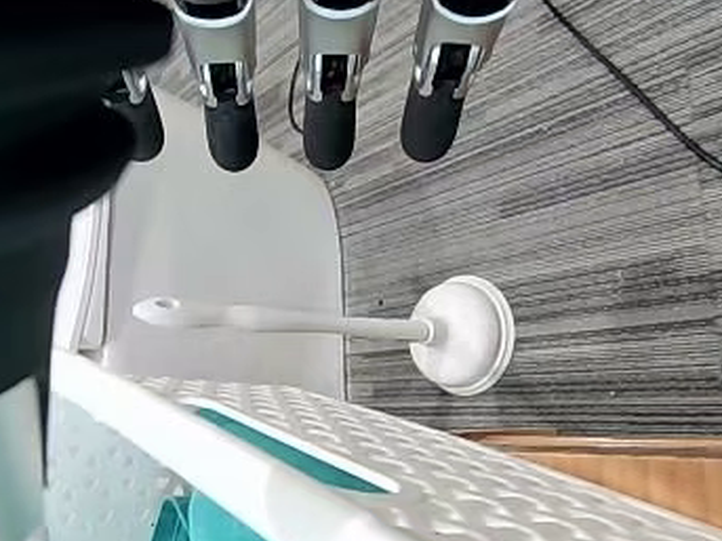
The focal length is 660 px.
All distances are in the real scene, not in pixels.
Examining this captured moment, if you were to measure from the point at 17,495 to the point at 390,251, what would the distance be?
31.94 inches

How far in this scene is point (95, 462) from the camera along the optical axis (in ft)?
0.943

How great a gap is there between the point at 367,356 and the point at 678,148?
429mm

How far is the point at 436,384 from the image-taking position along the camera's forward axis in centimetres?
80.1

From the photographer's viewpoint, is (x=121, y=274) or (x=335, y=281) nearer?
(x=121, y=274)

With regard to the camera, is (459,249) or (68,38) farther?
(459,249)

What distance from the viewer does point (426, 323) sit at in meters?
0.768

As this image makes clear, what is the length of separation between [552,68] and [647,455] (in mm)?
615

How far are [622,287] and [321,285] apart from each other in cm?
39.8

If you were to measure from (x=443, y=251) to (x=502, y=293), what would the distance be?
0.100 meters

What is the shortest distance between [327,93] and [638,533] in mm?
126

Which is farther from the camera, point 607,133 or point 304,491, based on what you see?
point 607,133

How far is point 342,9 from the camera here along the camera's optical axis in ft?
0.489

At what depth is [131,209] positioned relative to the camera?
731 mm

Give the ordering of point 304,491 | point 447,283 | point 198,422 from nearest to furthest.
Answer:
point 304,491 < point 198,422 < point 447,283

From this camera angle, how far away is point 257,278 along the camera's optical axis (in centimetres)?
84.8

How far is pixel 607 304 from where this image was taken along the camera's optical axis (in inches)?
26.20

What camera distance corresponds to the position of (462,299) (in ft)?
2.521

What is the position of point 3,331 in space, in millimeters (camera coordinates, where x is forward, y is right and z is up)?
(67, -39, -7)

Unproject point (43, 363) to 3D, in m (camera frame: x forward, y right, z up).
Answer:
(0.076, -0.039, -0.011)

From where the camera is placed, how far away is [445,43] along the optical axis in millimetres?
157

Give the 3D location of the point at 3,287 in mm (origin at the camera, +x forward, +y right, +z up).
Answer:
(65, -37, -2)

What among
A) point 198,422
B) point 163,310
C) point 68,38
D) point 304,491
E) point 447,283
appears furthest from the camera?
point 447,283
